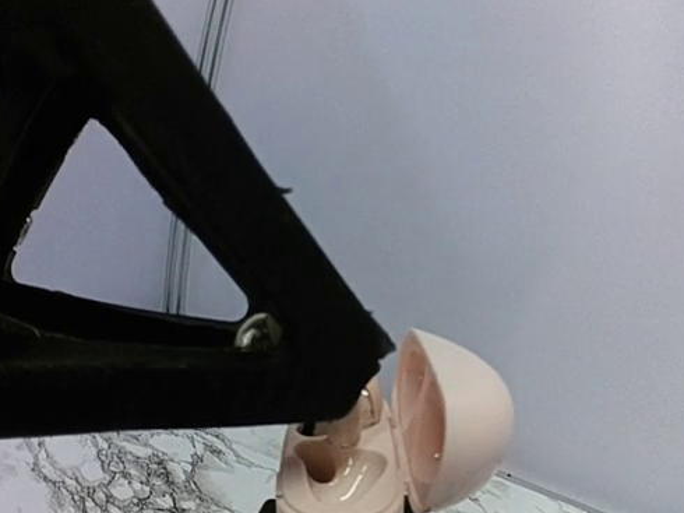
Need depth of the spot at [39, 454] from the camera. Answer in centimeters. Around 40.9 cm.
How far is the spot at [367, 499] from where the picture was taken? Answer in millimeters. Around 66 mm.
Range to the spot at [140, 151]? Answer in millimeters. Around 47 mm.
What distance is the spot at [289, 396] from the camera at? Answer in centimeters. Around 6.5 cm.
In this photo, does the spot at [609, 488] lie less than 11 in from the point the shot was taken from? No.
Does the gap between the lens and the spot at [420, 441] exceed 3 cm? Yes.
